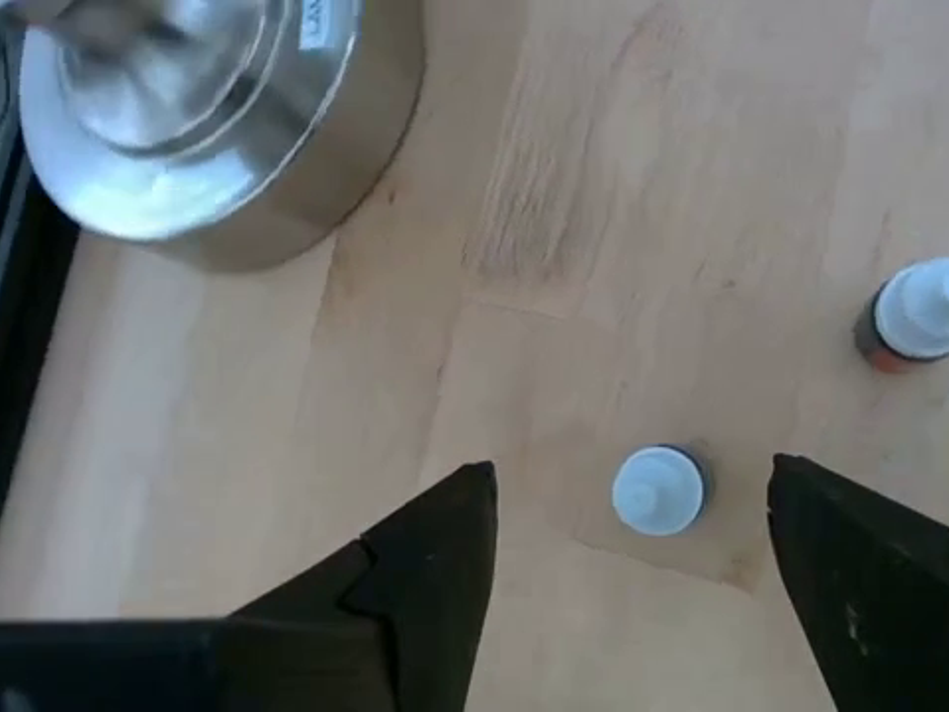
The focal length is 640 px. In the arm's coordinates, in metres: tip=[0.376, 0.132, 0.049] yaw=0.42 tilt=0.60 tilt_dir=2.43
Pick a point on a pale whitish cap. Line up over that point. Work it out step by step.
Pale whitish cap: at (653, 491)
Spot straight below the gripper: (645, 475)
Offset right in the image ~ 0.002 m
Offset up in the image ~ -0.003 m
Image right, in the arm's axes = (cos(yaw), sin(yaw)) = (cos(0.42), sin(0.42)) = (0.913, 0.408)
Image up, in the arm's axes = (-sin(yaw), cos(yaw)) = (-0.408, 0.913)
Move = offset right * image right + offset up * image up = 0.002 * (0.913, 0.408) + (-0.003) * (-0.408, 0.913) = (0.003, -0.002) m
New position = tip + move = (0.376, 0.132) + (0.003, -0.002) = (0.379, 0.130) m
Length of the move = sqrt(0.003**2 + (-0.002)**2) = 0.004 m
Already lined up (within 0.02 m)? 0.004 < 0.02, so yes
